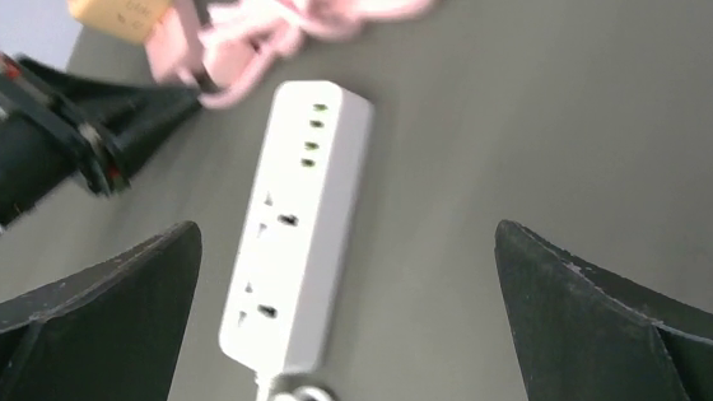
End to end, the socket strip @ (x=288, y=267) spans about 0.16 metres.
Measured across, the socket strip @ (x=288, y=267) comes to 0.06 metres.
